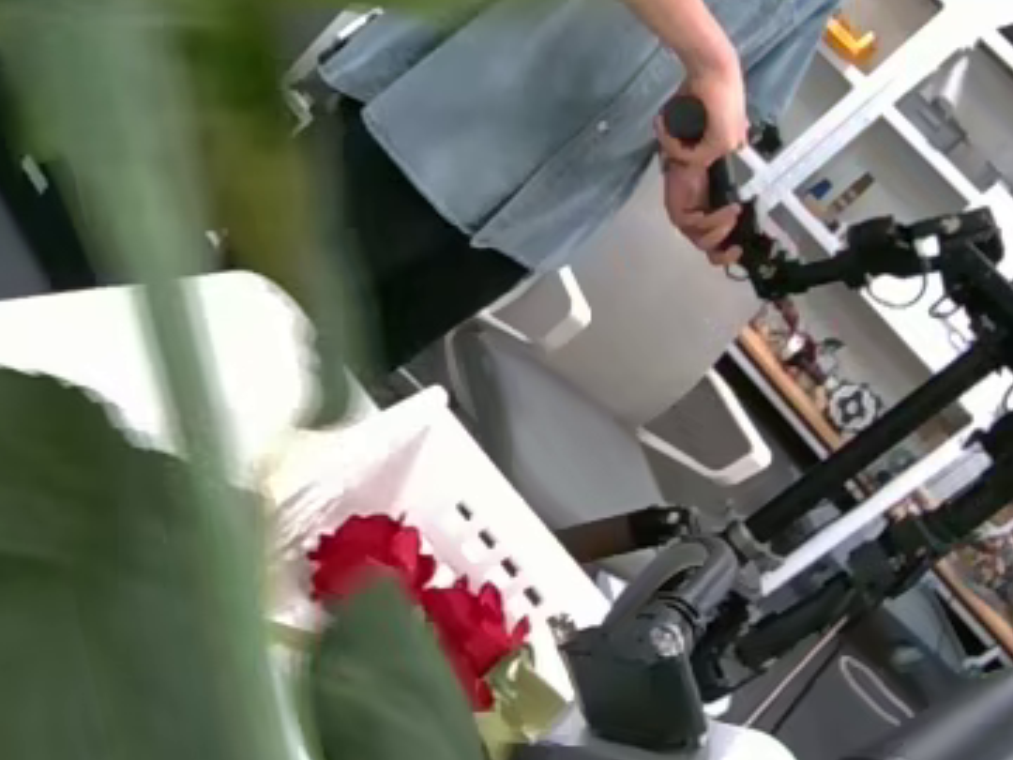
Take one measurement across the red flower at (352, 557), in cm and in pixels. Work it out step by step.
Actual size ≈ 7.4 cm
Endpoints: (310, 560), (426, 553)
Size in pixels = √((426 - 310)² + (560 - 553)²) = 116 px
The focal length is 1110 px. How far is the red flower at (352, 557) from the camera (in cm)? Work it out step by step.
Depth = focal length × actual size / size in pixels = 1110 × 7.4 / 116 = 70.8 cm
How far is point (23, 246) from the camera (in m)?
2.129
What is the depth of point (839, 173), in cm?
484.0
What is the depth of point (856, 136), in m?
4.813
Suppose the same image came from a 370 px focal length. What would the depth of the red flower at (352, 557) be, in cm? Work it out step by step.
Depth = focal length × actual size / size in pixels = 370 × 7.4 / 116 = 23.6 cm
